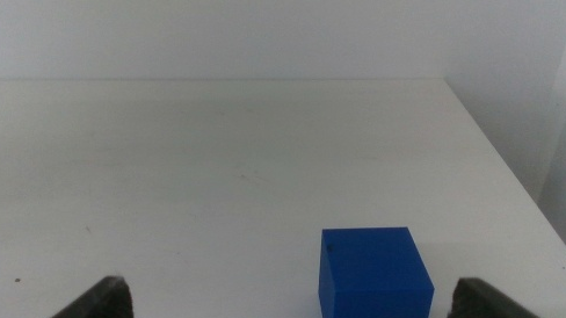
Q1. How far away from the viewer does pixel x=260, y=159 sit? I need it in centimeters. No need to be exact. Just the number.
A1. 47

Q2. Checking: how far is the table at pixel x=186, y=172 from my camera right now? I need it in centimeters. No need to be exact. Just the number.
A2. 45

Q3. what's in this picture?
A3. a dark blue block sits on a mostly empty whitish surface with pale walls behind and to the right, and dark gripper tips poke in at the bottom corners.

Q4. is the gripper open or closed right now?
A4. it's open, with its two dark fingertips spread wide apart.

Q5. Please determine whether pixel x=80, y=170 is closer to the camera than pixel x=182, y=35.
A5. yes

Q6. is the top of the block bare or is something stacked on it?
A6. bare, nothing on it

